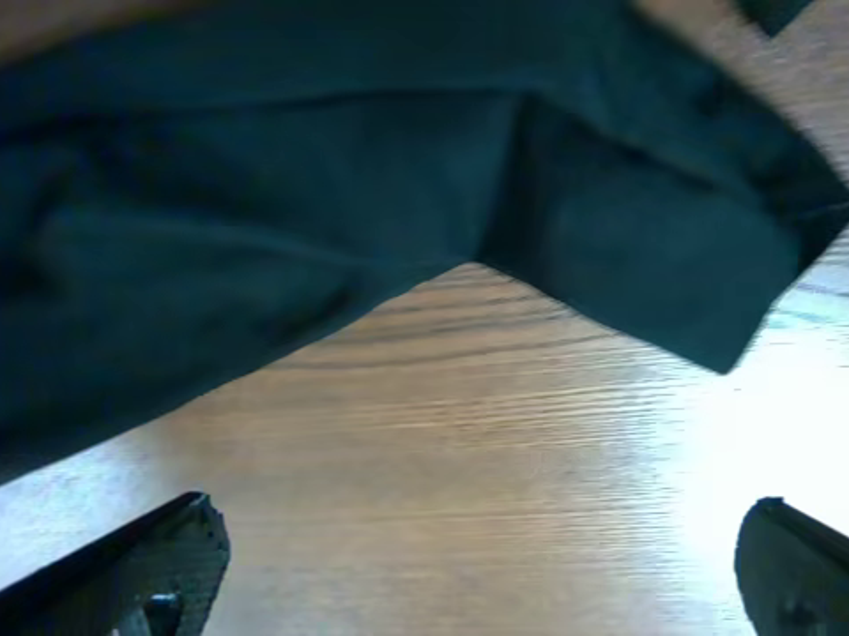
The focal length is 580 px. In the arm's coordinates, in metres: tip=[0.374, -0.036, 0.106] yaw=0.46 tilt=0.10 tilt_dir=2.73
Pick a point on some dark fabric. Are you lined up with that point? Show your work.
Dark fabric: at (206, 179)
Where the gripper would land: (503, 302)
Gap right in the picture: about -0.099 m
Gap up in the picture: about 0.043 m
Picture right, in the arm's axes = (cos(yaw), sin(yaw)) = (cos(0.46), sin(0.46)) = (0.896, 0.444)
Picture up, in the arm's axes = (-sin(yaw), cos(yaw)) = (-0.444, 0.896)
Move = gap right * picture right + gap up * picture up = -0.099 * (0.896, 0.444) + 0.043 * (-0.444, 0.896) = (-0.108, -0.005) m
Target = tip + move = (0.374, -0.036) + (-0.108, -0.005) = (0.266, -0.041) m
Length of the move = sqrt((-0.108)^2 + (-0.005)^2) = 0.108 m
Lined up (within 0.02 m)? 0.108 >= 0.02, so no
